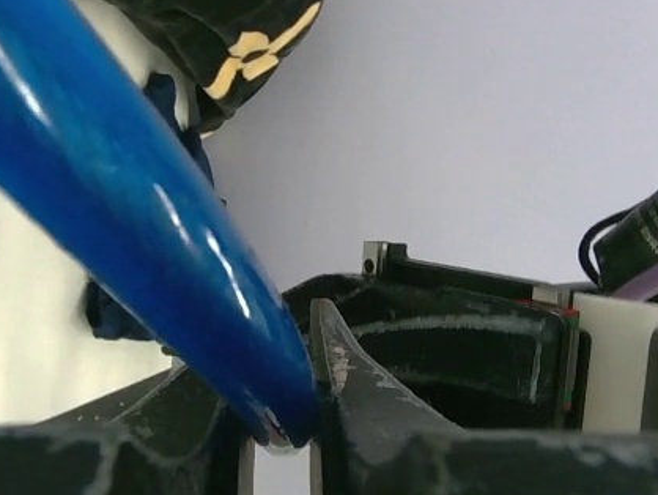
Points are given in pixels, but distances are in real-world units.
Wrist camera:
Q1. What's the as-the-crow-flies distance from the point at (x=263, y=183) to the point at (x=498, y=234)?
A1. Looks like 30.0 centimetres.

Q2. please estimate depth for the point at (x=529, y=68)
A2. Estimated at 74.9 centimetres.

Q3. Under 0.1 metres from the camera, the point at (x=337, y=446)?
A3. Yes

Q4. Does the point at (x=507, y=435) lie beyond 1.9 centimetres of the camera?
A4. Yes

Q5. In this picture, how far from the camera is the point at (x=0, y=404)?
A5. Approximately 43.4 centimetres.

